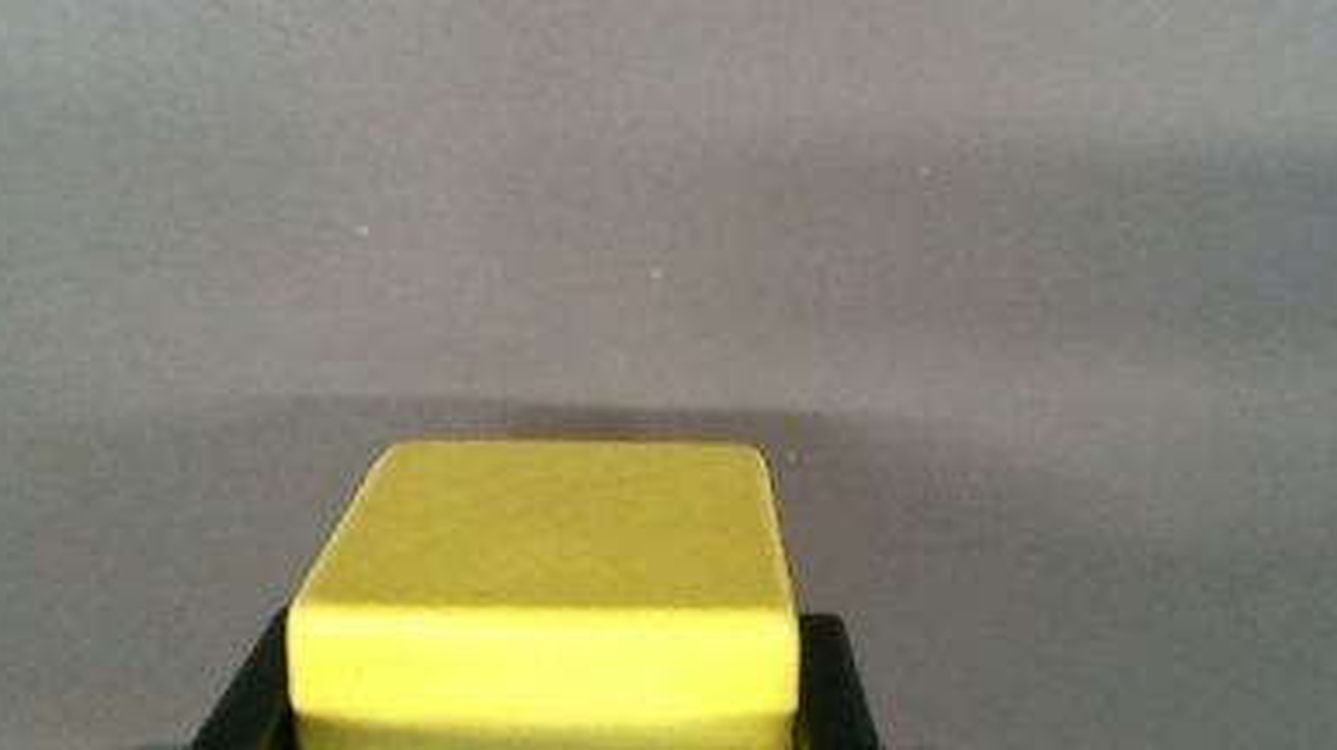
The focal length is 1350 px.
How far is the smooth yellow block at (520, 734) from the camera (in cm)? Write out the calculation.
True size ~ 4.8 cm
Edges: (300, 734), (790, 734)
Size in the image = 790 - 300 = 490 px
Distance = focal length * true size / size in the image = 1350 * 4.8 / 490 = 13.2 cm
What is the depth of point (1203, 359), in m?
0.207
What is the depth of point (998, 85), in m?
0.201
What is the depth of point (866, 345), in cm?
20.8
